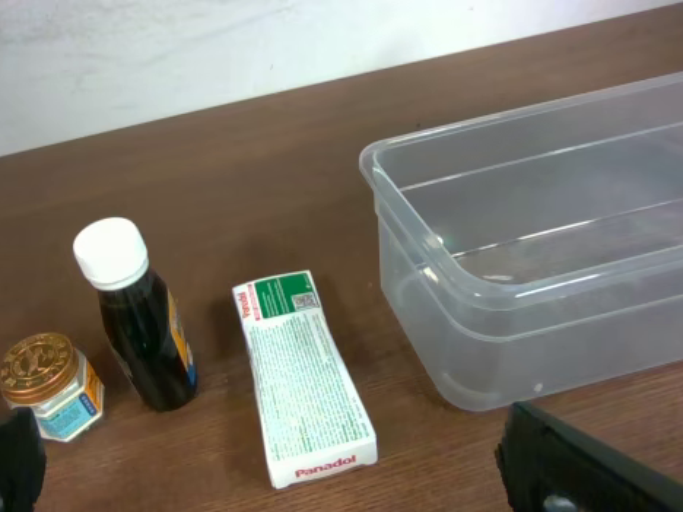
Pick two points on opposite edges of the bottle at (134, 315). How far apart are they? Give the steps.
True span: about 3.5 cm
Opposite edges: (105, 327), (173, 300)
Span in the image = sqrt((173 - 105)^2 + (327 - 300)^2) = 73 px
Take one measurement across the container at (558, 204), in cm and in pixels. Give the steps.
True span: about 15.5 cm
Opposite edges: (545, 104), (607, 376)
Span in the image = sqrt((607 - 545)^2 + (376 - 104)^2) = 279 px
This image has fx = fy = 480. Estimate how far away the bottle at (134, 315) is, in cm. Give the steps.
Depth = focal length * true span / span in the image = 480 * 3.5 / 73 = 23.0 cm
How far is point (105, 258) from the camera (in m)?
0.210
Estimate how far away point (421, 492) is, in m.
0.221
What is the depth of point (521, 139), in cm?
28.3
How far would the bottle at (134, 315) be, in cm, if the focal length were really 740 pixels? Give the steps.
Depth = focal length * true span / span in the image = 740 * 3.5 / 73 = 35.5 cm
